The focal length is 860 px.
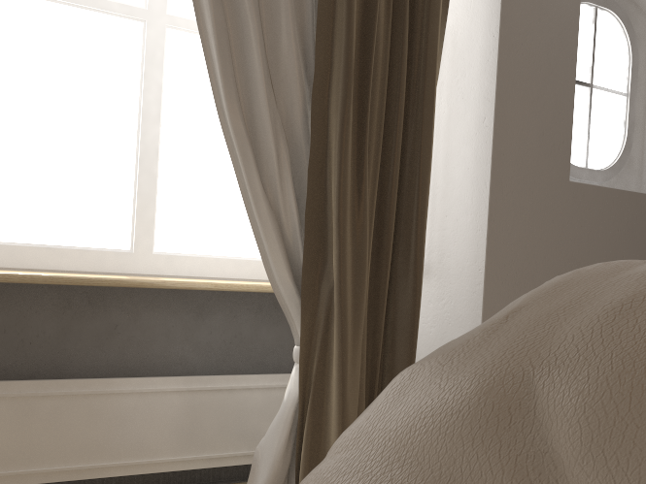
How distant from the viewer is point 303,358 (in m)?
2.66

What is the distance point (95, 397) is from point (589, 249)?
1.89 meters

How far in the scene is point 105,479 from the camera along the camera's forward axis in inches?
121

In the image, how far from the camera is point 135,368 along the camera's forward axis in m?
3.16

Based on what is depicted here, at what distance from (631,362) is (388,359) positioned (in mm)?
2485

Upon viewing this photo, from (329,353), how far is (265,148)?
66 centimetres

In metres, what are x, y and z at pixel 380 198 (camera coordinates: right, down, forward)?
(0.19, -0.14, 2.87)

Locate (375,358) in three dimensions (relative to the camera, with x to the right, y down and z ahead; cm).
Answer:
(17, 39, 286)

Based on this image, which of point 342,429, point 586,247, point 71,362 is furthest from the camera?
point 586,247

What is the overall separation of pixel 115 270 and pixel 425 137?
1259mm

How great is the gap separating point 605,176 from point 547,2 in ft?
2.97

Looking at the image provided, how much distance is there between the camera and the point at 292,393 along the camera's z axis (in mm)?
2689

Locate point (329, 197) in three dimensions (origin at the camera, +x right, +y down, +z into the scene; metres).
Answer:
(0.02, -0.14, 2.68)

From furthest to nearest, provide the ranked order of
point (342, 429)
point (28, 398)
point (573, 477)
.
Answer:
point (28, 398) → point (342, 429) → point (573, 477)

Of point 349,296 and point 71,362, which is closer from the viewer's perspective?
point 349,296

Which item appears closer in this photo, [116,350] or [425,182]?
[425,182]

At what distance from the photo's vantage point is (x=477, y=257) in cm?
298

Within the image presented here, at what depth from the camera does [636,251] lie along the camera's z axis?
3.46 metres

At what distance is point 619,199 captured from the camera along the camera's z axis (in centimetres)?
339

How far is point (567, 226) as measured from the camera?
3207mm

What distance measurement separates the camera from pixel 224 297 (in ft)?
11.1

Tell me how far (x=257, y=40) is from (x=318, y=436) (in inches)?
48.1

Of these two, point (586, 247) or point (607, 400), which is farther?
point (586, 247)
